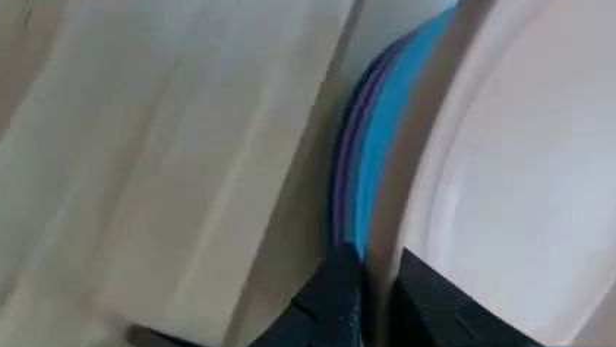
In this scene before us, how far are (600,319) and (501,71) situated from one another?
116mm

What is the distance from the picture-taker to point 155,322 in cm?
31.5

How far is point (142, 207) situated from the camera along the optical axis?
1.045ft

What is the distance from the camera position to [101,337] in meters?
0.30

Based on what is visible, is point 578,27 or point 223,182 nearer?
point 578,27

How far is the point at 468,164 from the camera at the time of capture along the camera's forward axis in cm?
12.1

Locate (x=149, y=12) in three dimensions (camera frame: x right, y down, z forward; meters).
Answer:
(-0.109, -0.112, 0.335)

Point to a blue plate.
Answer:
[395,92]

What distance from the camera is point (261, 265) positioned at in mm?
202

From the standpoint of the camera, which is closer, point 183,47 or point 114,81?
point 114,81

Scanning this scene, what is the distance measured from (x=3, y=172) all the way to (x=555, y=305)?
0.953 ft

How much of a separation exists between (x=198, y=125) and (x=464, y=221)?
0.836 ft

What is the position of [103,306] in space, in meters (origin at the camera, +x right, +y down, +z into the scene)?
(-0.128, 0.083, 0.299)

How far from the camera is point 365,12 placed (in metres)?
0.25

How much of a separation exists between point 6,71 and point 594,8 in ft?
0.99

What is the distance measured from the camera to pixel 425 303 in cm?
7.4

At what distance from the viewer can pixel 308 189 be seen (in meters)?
0.21
